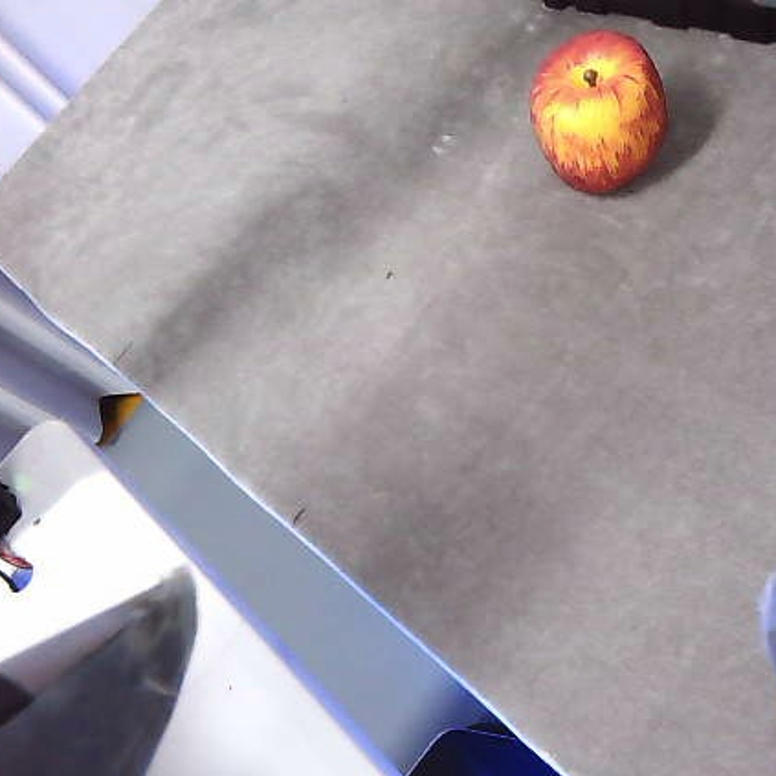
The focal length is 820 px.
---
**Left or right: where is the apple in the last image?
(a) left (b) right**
b

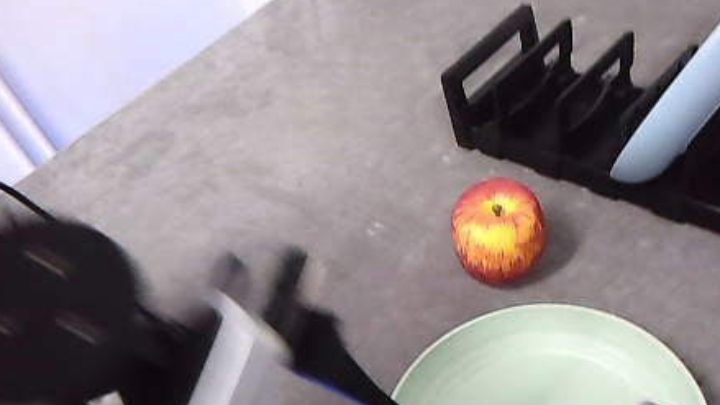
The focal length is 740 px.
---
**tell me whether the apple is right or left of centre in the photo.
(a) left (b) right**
b

